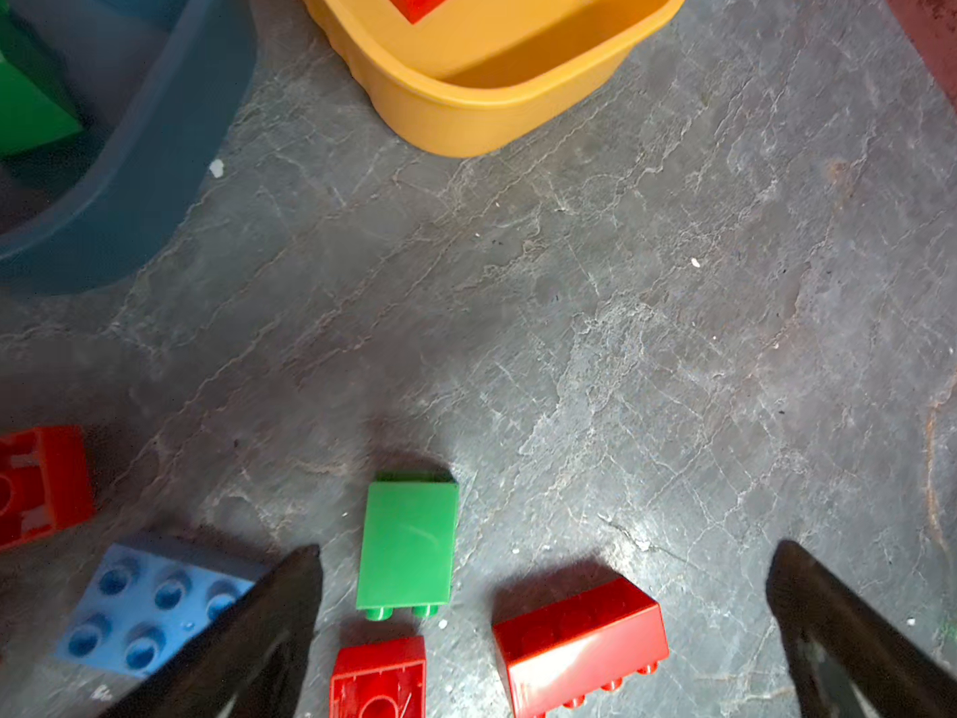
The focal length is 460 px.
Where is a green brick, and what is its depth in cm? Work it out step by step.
Location: (412, 511)
Edge pixels: (362, 546), (454, 554)
Span in the image = √((454 − 362)² + (554 − 546)²) = 92 px
Real span ≈ 3.1 cm
Distance from the camera = focal length × real span ÷ span in the image = 460 × 3.1 ÷ 92 = 15.5 cm
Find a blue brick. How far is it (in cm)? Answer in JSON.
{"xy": [161, 587], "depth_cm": 14.8}
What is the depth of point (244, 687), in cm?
7.2
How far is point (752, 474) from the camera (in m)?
0.241
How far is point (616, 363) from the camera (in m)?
0.230
